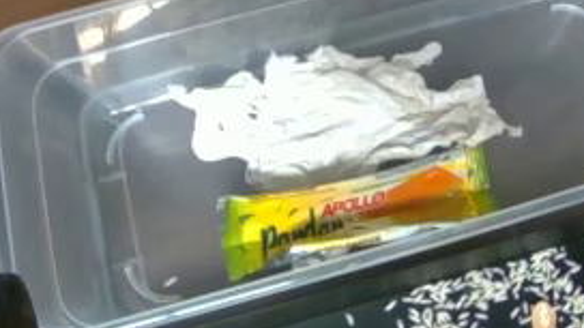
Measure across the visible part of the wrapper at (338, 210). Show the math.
True size ≈ 13.3 cm
Endpoints: (224, 242), (483, 171)
Size in pixels = √((483 - 224)² + (242 - 171)²) = 269 px
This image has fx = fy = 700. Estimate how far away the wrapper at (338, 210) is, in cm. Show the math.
Distance = focal length × true size / size in pixels = 700 × 13.3 / 269 = 34.6 cm
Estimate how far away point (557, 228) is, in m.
0.367
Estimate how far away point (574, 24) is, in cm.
40.3
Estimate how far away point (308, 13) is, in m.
0.348
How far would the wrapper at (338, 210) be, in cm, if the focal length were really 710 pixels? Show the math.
Distance = focal length × true size / size in pixels = 710 × 13.3 / 269 = 35.1 cm
